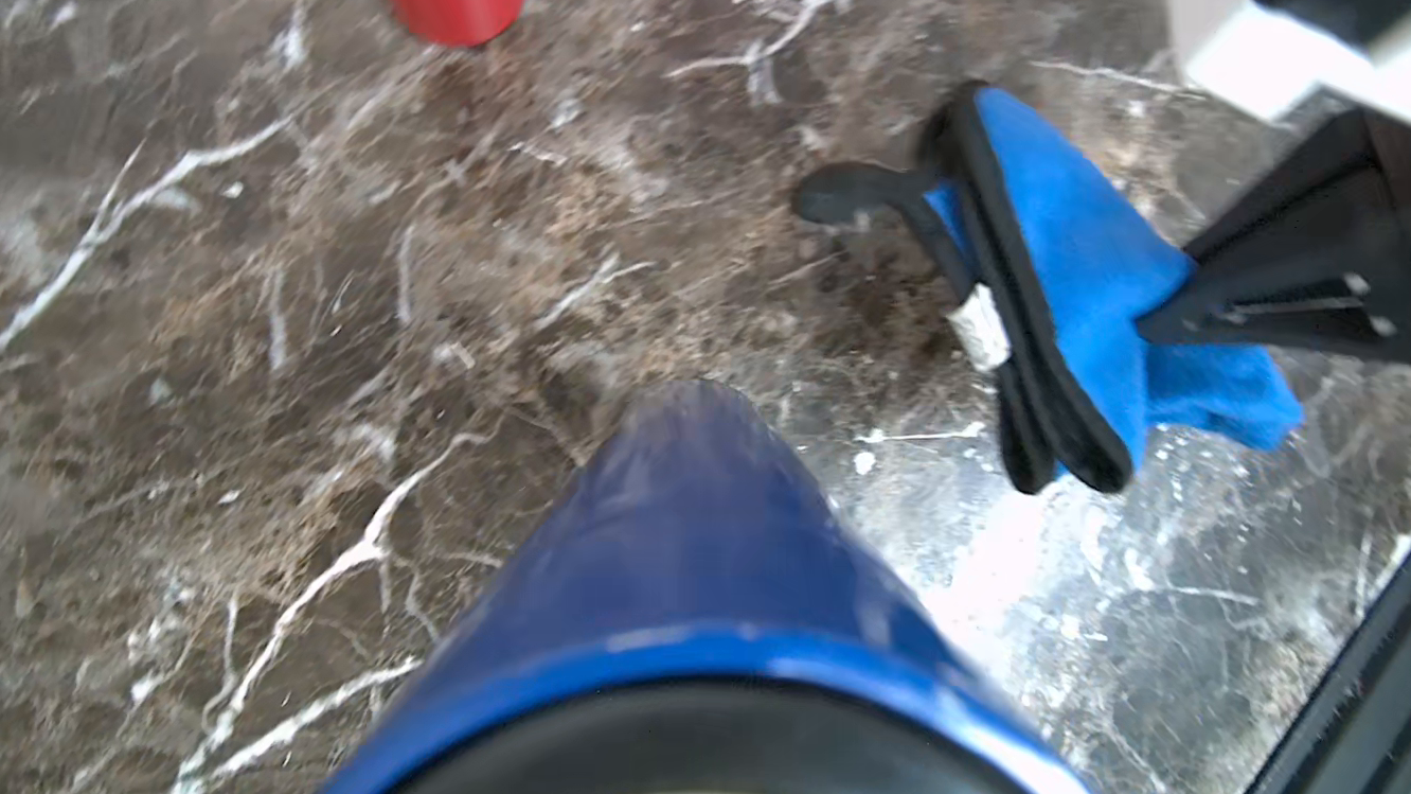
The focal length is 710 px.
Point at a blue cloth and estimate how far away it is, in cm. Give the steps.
Location: (1110, 269)
Endpoints: (979, 93), (1219, 432)
Size in pixels = sqrt((1219 - 979)^2 + (432 - 93)^2) = 415 px
Actual size: about 14.5 cm
Distance = focal length * actual size / size in pixels = 710 * 14.5 / 415 = 24.8 cm
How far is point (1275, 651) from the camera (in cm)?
34.0
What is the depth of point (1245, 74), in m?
0.17
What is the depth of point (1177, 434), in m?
0.35
